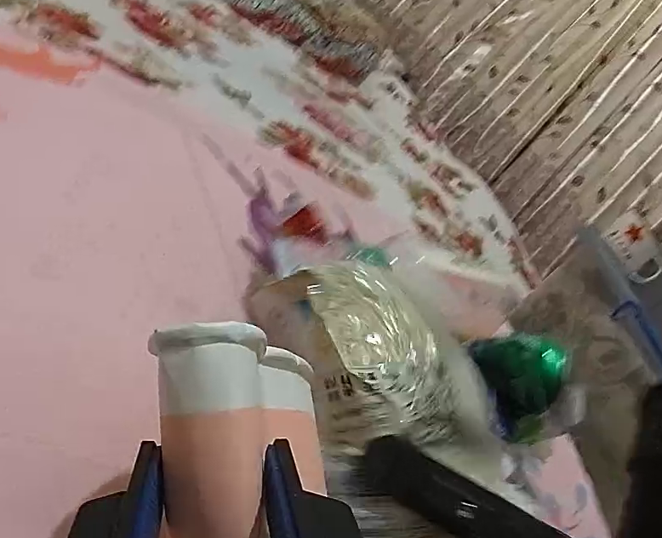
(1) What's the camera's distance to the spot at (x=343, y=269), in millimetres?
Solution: The spot at (x=343, y=269) has a depth from the camera of 266 millimetres.
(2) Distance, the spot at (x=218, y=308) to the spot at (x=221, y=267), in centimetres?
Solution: distance from the spot at (x=218, y=308) to the spot at (x=221, y=267) is roughly 3.8 centimetres
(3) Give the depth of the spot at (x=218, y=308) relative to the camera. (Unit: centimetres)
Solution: From the lens, the spot at (x=218, y=308) is about 28.3 centimetres away.
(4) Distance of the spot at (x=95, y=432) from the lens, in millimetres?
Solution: The range from the camera to the spot at (x=95, y=432) is 175 millimetres.
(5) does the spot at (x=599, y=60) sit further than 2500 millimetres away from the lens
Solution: No.
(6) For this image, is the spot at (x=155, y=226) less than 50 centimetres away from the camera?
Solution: Yes.
